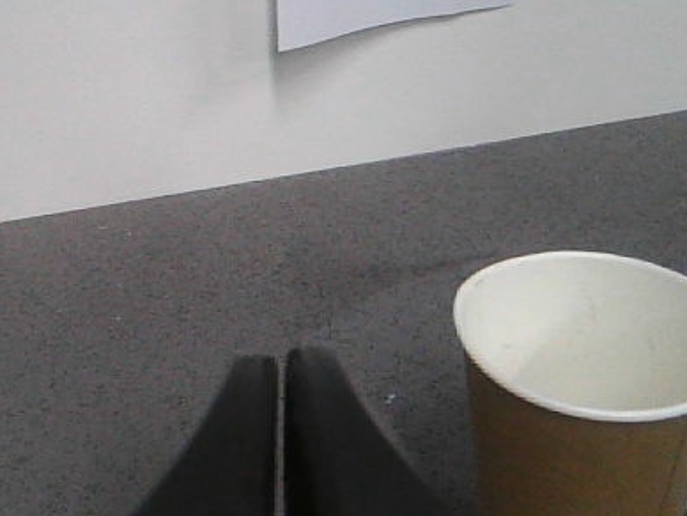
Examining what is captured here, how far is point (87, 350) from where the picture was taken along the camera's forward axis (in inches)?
18.99

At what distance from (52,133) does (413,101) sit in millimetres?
273

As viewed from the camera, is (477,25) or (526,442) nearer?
(526,442)

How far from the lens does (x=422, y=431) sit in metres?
0.423

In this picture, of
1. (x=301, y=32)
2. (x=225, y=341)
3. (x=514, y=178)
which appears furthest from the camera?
(x=514, y=178)

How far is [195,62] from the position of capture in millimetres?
608

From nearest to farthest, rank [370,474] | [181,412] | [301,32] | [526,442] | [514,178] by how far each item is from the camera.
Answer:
[370,474], [526,442], [181,412], [301,32], [514,178]

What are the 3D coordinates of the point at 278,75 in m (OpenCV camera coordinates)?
(-0.047, -0.134, 0.632)

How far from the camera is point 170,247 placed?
0.575m

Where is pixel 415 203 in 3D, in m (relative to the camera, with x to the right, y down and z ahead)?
(0.051, -0.039, 0.619)

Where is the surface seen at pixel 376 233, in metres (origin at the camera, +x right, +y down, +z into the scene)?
(0.022, -0.017, 0.585)

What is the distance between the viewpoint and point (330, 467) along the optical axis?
0.289 feet

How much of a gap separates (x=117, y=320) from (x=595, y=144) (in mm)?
395

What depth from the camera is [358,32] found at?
0.634 meters

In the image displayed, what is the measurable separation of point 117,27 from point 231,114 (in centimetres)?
10.5

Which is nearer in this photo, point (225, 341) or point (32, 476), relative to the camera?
point (32, 476)

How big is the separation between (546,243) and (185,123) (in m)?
0.267

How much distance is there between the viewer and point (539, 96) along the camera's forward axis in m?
0.708

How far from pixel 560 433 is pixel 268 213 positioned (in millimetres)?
367

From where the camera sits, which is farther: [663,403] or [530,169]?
[530,169]

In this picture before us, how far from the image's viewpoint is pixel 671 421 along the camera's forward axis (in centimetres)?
26.3

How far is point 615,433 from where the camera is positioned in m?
0.265

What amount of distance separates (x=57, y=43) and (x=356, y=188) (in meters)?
0.235
